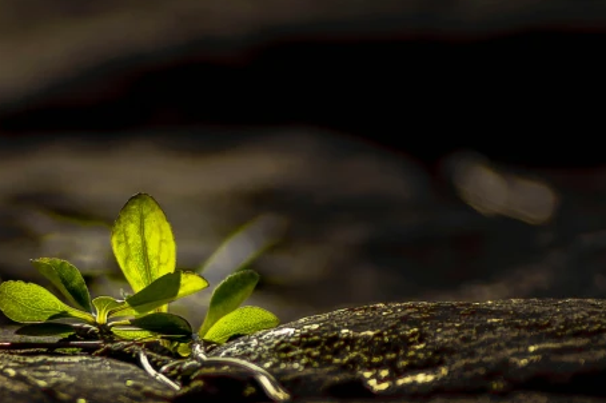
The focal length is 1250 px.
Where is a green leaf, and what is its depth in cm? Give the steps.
Pixel: (143, 242)
Edges: (139, 194), (147, 284)
Span in pixels = √((147 - 139)² + (284 - 194)²) = 90 px
Real span ≈ 2.0 cm
Distance from the camera = focal length × real span / span in pixels = 1250 × 2.0 / 90 = 27.8 cm
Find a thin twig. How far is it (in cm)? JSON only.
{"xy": [4, 344], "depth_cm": 27.6}
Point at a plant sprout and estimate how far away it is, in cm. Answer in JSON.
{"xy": [138, 306], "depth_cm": 26.4}
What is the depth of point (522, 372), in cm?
23.9
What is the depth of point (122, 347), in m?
0.273
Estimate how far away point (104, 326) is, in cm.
27.8
